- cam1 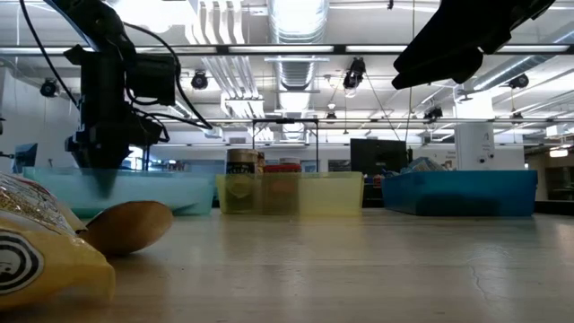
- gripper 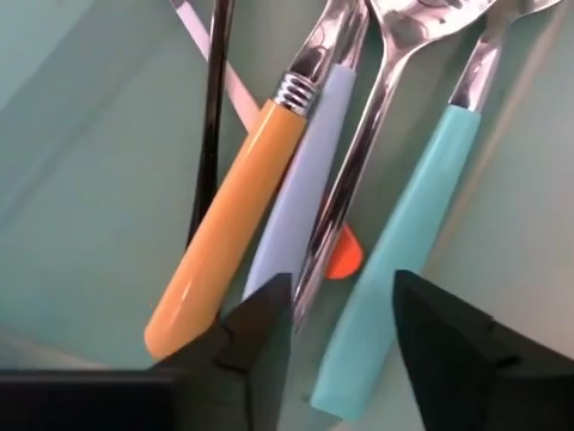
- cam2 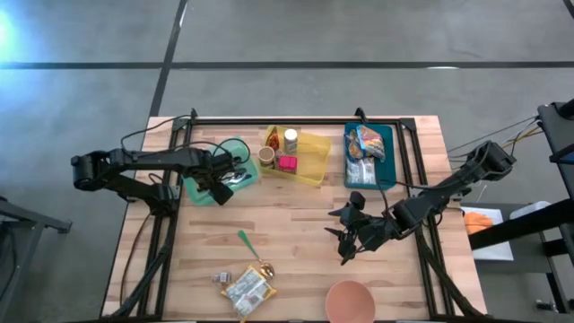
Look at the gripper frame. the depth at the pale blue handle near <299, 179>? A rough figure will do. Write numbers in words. twelve centimetres
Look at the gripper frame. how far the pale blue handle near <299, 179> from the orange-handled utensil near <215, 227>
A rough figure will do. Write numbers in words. three centimetres
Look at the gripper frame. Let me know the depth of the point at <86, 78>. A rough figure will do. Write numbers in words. twelve centimetres
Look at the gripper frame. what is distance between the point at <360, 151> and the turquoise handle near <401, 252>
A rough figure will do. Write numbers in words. three centimetres
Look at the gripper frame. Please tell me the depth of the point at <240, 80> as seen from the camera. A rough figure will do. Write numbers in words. twelve centimetres
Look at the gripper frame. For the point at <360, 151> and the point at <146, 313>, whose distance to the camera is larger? the point at <146, 313>
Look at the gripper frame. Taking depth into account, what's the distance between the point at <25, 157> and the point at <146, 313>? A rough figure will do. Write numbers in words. seven centimetres
